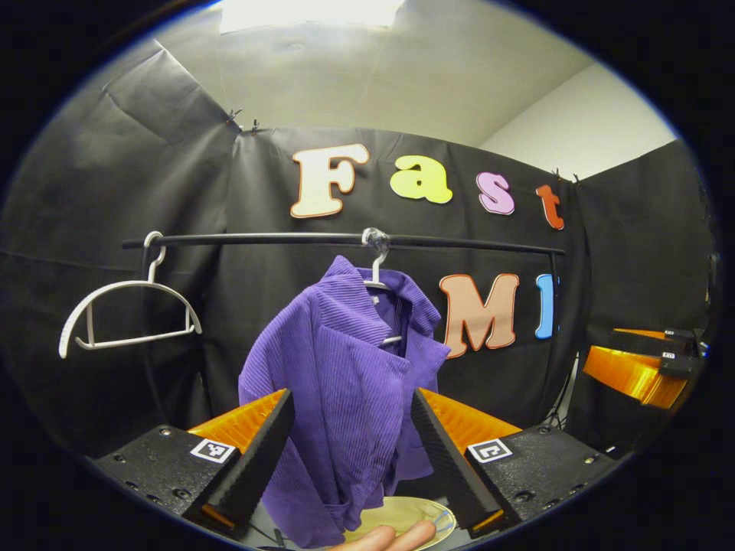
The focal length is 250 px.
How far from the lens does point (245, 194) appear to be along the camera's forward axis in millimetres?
700

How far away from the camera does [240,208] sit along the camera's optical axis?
681mm

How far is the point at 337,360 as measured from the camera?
0.739ft

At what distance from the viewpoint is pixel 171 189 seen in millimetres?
428

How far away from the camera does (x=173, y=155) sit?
414 mm

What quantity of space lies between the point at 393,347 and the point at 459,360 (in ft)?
1.417

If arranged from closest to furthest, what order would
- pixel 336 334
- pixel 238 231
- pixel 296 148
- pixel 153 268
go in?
pixel 336 334 → pixel 153 268 → pixel 238 231 → pixel 296 148

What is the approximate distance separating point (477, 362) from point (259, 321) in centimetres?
68.1

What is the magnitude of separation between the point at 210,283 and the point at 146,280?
0.360 meters

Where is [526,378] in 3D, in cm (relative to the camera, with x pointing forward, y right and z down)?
(70.1, 60.6, 43.2)

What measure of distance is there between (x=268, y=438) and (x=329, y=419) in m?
0.156

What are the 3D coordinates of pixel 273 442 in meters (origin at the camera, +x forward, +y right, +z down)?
(0.089, -0.046, 0.096)

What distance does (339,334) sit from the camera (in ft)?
0.766

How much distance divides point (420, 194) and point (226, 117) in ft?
2.659

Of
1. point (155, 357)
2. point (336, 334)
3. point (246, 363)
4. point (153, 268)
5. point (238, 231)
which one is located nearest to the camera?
point (246, 363)

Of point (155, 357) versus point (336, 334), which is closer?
point (336, 334)

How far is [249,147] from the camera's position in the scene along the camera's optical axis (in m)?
0.753

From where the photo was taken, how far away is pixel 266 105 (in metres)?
1.380

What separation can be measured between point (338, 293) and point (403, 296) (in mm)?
127

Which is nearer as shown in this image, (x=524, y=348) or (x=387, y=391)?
(x=387, y=391)

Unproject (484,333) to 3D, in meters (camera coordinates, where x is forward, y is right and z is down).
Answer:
(0.694, 0.372, 0.205)

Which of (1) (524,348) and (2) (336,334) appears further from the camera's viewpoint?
(1) (524,348)

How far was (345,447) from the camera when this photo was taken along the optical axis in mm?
201
